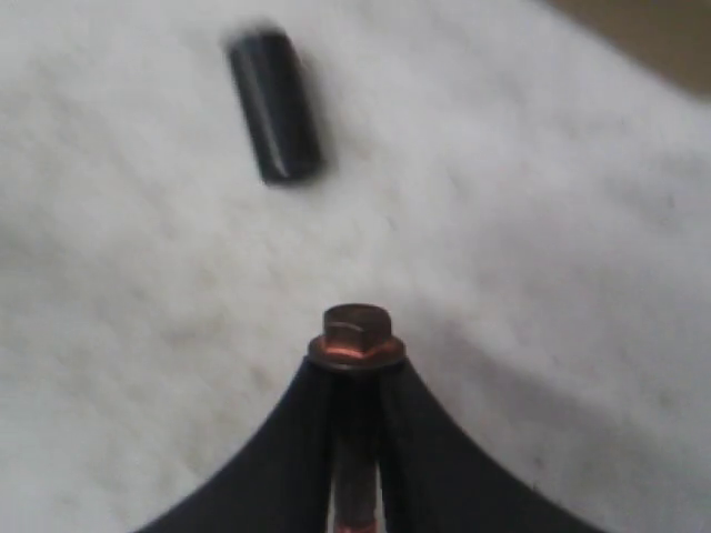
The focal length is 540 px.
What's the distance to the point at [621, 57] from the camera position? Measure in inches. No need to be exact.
6 inches
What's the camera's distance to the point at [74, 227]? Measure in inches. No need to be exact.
7 inches
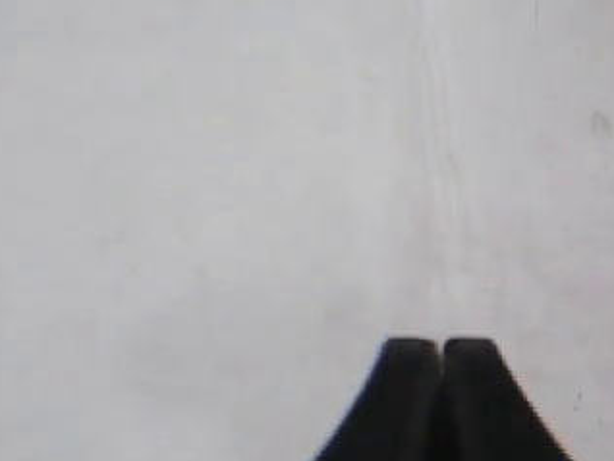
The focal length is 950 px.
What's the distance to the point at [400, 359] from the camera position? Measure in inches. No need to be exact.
4 inches
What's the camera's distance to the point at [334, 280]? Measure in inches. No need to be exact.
11 inches
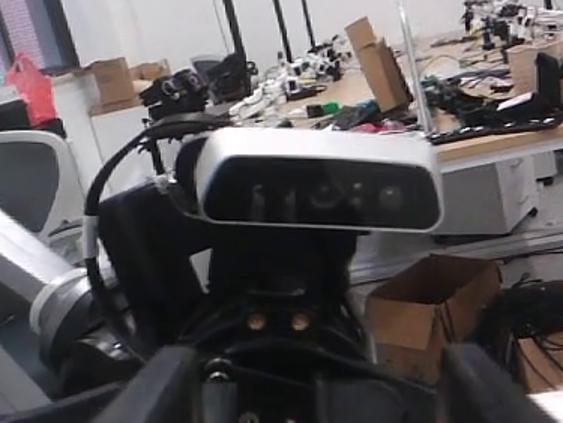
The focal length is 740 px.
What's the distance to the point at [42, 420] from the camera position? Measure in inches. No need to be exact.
8 inches
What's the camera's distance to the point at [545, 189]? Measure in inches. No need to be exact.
135 inches
